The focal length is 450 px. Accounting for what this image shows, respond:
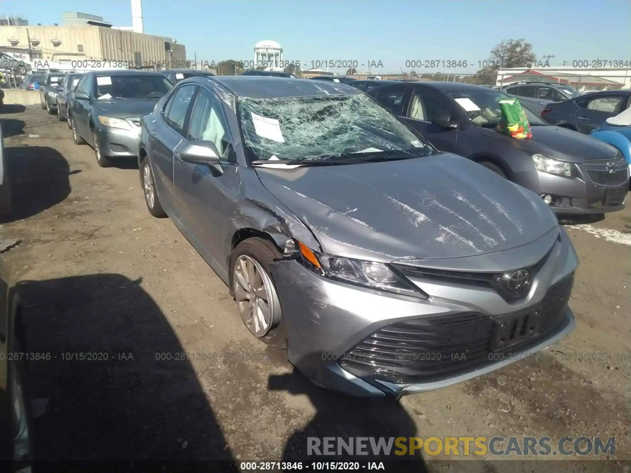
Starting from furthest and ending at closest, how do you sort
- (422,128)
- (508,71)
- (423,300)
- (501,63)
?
(501,63)
(508,71)
(422,128)
(423,300)

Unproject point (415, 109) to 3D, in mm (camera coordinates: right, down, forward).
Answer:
(1432, -1817, 6473)

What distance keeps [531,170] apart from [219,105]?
3.48m

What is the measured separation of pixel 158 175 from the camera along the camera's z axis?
463 cm

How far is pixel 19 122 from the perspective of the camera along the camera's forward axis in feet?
47.0

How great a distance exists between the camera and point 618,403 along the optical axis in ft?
8.57

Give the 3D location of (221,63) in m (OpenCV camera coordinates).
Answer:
(-9.16, -16.81, 44.16)

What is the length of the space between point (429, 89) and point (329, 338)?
5.05m

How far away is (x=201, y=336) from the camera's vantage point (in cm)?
315

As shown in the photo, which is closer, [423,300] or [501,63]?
[423,300]

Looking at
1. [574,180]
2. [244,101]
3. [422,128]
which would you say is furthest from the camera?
[422,128]

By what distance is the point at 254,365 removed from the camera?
286 cm

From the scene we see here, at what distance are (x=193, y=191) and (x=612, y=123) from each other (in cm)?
721

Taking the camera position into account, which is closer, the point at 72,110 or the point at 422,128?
the point at 422,128

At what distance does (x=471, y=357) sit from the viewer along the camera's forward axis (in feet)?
7.49

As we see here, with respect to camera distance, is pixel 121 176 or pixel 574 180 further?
pixel 121 176

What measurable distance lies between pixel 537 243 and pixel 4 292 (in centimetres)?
264

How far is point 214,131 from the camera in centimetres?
348

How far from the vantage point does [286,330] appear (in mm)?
2520

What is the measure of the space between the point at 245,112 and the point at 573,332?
2.85 metres

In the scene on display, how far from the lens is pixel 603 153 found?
5258 millimetres

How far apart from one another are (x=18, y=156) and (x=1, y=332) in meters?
8.77

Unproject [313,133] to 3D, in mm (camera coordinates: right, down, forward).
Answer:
(-18, -770, 3379)
